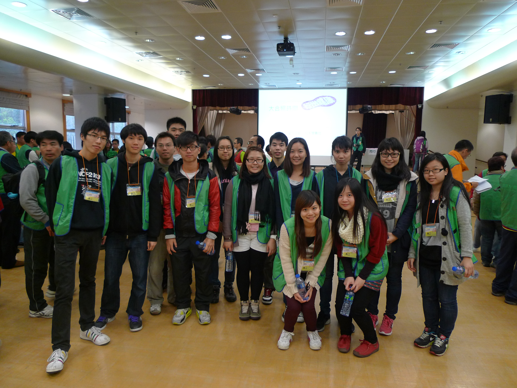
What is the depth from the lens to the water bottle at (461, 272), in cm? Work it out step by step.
Edges: (452, 270), (479, 273)
Real size across the line of sight ≈ 19.4 cm
Size in pixels = √((479 − 452)² + (273 − 270)²) = 27 px
Focal length ≈ 360 px
Depth = focal length × real size / size in pixels = 360 × 19.4 / 27 = 258.7 cm
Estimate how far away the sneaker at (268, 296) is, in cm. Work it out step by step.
Edges: (268, 288), (266, 304)
Real size across the line of sight ≈ 17.4 cm
Size in pixels = √((268 − 266)² + (304 − 288)²) = 16 px
Depth = focal length × real size / size in pixels = 360 × 17.4 / 16 = 391.5 cm
